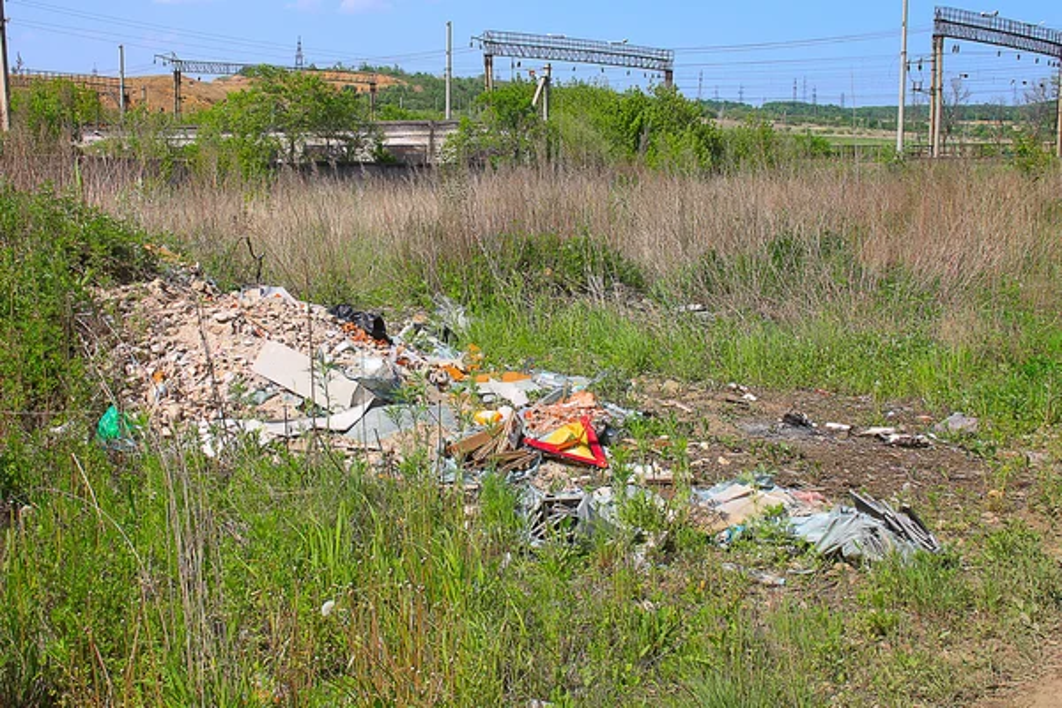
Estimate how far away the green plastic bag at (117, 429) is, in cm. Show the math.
Endpoints: (114, 404), (114, 446)
Actual size ≈ 21.0 cm
Size in the image = 446 - 404 = 42 px
Focal length ≈ 1020 px
Depth = focal length × actual size / size in the image = 1020 × 21.0 / 42 = 510.0 cm
